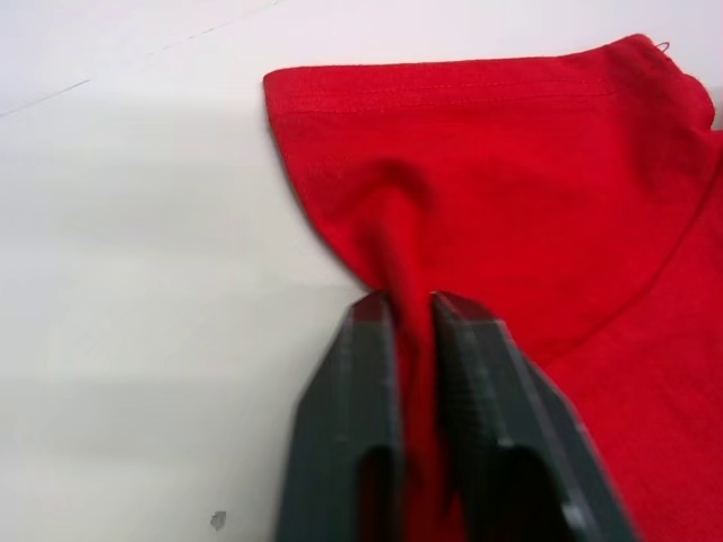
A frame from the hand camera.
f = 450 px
Prompt: I want to know how far the t-shirt at column 531, row 182 is from the camera.
Response: approx. 117 mm

Prompt: Now find how far the t-shirt at column 531, row 182 is from pixel column 687, row 355.
Response: approx. 54 mm

Prompt: How far away does pixel column 200, row 349 sit from the point where this was shot?
Response: approx. 95 mm

Prompt: In this picture, how far from the camera is pixel column 689, row 422?
Response: approx. 92 mm

Prompt: What's the camera's distance to pixel column 211, row 213?
Response: approx. 111 mm

Prompt: Depth of pixel column 205, row 289 from the viewer?
Response: approx. 101 mm

Prompt: Depth estimate for pixel column 687, row 355, please.
Response: approx. 99 mm

Prompt: Is pixel column 597, row 272 less than 200 mm away from where the picture was taken?
Response: yes

